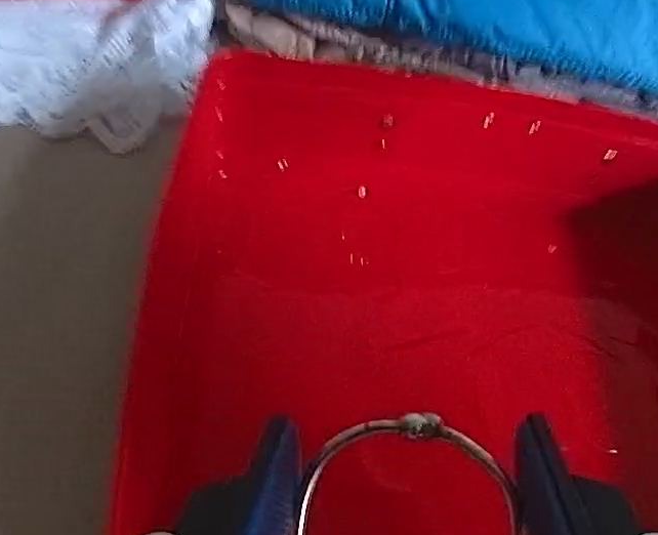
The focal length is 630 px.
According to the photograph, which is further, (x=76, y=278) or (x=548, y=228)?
(x=548, y=228)

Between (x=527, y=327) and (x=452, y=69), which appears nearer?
(x=527, y=327)

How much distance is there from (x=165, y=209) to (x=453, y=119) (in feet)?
0.426

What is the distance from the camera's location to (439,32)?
0.281 m

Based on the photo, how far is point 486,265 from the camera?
270 mm

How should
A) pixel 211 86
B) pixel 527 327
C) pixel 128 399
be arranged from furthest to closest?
1. pixel 527 327
2. pixel 211 86
3. pixel 128 399

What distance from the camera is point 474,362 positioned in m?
0.242

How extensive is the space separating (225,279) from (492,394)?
0.373 ft

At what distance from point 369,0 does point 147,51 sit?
0.109 m

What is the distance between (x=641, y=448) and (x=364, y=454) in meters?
0.114

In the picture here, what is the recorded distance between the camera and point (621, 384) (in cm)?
24.2

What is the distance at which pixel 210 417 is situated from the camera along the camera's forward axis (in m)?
0.214

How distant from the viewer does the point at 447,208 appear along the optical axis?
28.3 cm

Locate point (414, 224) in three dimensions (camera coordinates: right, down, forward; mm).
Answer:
(38, -19, 277)

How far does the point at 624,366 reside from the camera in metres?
0.248

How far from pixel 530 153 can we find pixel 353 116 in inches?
3.18

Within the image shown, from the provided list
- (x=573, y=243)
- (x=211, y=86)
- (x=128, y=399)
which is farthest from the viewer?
(x=573, y=243)

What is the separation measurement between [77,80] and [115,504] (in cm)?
22.1

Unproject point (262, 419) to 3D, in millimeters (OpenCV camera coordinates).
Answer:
(-24, 53, 217)

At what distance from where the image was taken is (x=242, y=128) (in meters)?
0.255

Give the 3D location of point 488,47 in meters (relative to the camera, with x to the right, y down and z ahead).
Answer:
(0.074, -0.106, 0.283)

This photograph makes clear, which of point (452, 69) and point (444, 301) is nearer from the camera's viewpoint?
point (444, 301)

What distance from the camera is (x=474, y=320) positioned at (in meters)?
0.253
